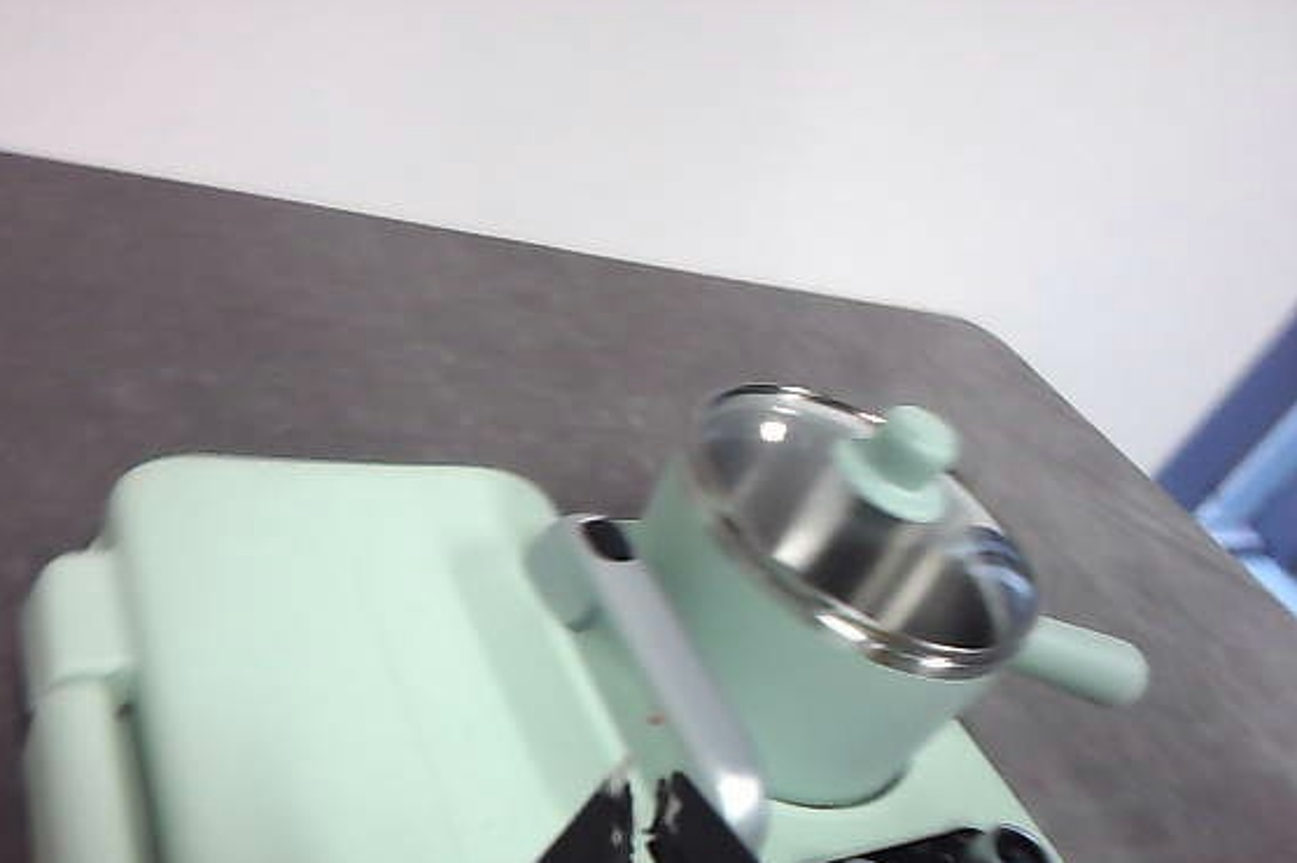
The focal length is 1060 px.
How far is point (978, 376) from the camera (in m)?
1.030
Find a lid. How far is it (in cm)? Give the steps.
Location: (831, 495)
Edges: (728, 392), (1018, 642)
Size in the image = sqrt((1018 - 728)**2 + (642 - 392)**2) = 383 px
Actual size ~ 15.0 cm
Distance from the camera = focal length * actual size / size in the image = 1060 * 15.0 / 383 = 41.5 cm
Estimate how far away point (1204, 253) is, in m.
1.264
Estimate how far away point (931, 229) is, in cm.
102.9
